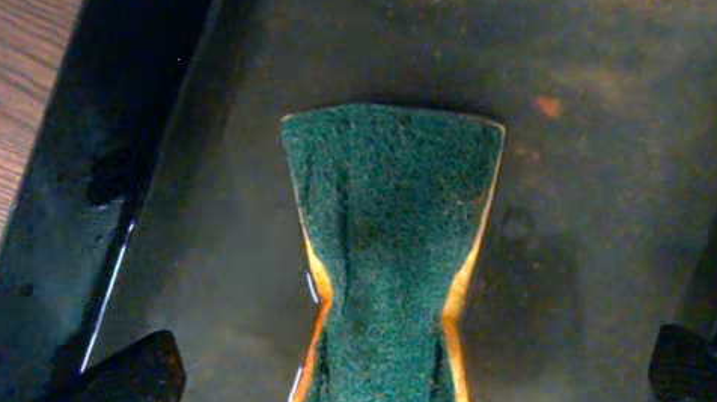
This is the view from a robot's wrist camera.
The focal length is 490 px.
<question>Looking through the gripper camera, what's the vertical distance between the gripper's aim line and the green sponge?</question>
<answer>up by 0.020 m</answer>
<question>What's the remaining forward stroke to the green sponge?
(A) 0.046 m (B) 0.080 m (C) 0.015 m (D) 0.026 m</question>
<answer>(A) 0.046 m</answer>
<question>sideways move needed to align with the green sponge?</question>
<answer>left by 0.006 m</answer>
